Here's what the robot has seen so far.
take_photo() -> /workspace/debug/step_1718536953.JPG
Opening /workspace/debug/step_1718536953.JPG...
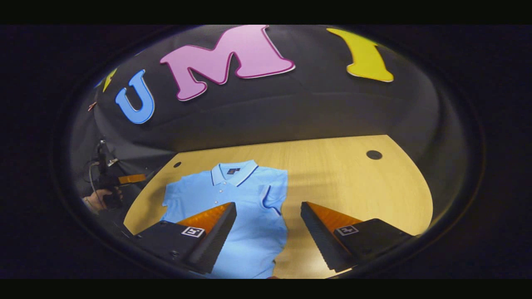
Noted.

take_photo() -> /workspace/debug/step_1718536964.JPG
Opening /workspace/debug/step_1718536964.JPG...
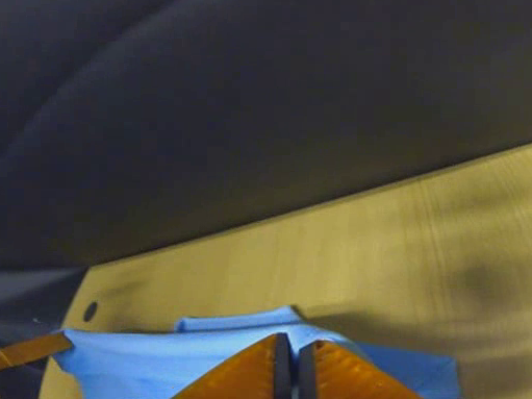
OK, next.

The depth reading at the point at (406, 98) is 18.9 centimetres.
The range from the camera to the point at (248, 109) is 20.1 centimetres.
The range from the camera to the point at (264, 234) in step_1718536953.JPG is 22.9 centimetres.
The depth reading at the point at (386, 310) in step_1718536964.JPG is 21.1 centimetres.
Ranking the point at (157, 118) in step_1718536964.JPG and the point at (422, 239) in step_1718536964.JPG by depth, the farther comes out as the point at (422, 239) in step_1718536964.JPG.
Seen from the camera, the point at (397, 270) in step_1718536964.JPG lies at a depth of 22.9 centimetres.
